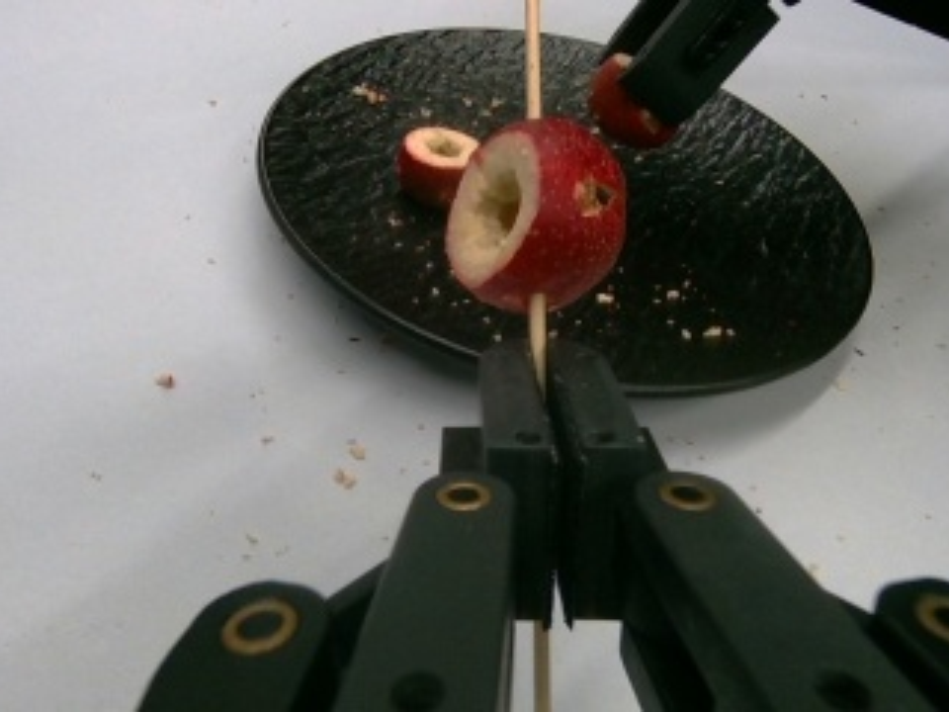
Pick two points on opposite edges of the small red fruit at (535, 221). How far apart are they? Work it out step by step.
Actual size ≈ 2.3 cm
Opposite edges: (535, 120), (535, 292)
Size in the image = 292 − 120 = 172 px
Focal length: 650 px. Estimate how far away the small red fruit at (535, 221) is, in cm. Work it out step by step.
Distance from the camera = focal length × actual size ÷ size in the image = 650 × 2.3 ÷ 172 = 8.7 cm
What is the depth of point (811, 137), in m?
0.316
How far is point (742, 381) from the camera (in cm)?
16.4
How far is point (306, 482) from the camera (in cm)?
15.3
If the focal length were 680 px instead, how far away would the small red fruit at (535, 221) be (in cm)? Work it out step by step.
Distance from the camera = focal length × actual size ÷ size in the image = 680 × 2.3 ÷ 172 = 9.1 cm
